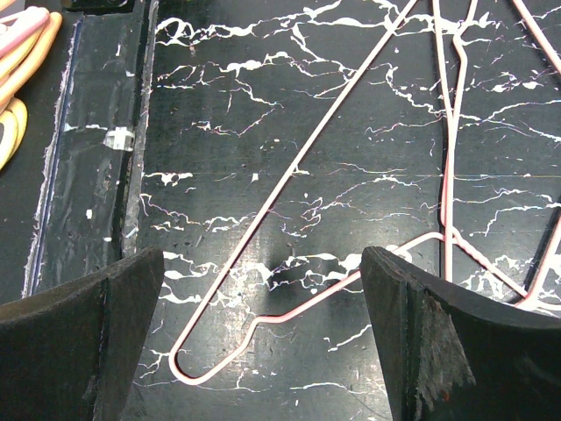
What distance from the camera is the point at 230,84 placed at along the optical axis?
28.9 cm

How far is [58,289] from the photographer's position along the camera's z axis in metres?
0.093

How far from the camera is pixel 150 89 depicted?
0.299m

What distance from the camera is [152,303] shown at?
136 millimetres

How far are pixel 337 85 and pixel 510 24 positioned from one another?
14.0 cm

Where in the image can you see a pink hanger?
(297, 161)

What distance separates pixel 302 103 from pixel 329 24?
72mm

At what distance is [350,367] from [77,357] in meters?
0.203

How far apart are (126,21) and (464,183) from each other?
0.325 meters

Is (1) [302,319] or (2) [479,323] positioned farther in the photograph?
(1) [302,319]

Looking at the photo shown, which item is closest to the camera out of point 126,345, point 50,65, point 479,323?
point 479,323

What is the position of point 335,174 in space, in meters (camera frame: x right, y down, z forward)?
(0.042, -0.030, 0.266)

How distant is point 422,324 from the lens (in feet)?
0.300

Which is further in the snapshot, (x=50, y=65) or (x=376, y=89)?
(x=50, y=65)

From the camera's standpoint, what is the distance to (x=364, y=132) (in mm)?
267

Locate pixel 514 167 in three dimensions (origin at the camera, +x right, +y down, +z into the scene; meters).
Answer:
(0.170, -0.033, 0.248)

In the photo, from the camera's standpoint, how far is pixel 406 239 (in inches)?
9.91

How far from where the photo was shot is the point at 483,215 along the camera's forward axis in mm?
247
